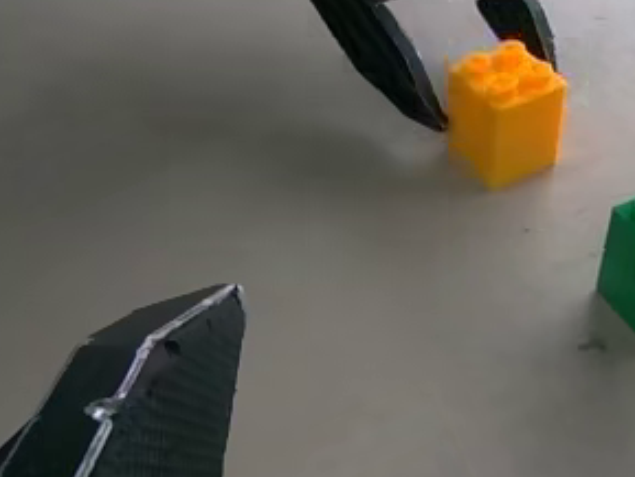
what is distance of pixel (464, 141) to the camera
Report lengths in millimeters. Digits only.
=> 310
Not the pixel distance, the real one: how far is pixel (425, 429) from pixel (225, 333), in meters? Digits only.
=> 0.149
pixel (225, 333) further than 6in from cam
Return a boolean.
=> false
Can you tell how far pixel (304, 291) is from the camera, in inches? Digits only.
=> 11.0
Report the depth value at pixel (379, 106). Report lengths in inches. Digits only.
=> 13.6
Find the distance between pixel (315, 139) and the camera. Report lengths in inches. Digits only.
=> 13.1
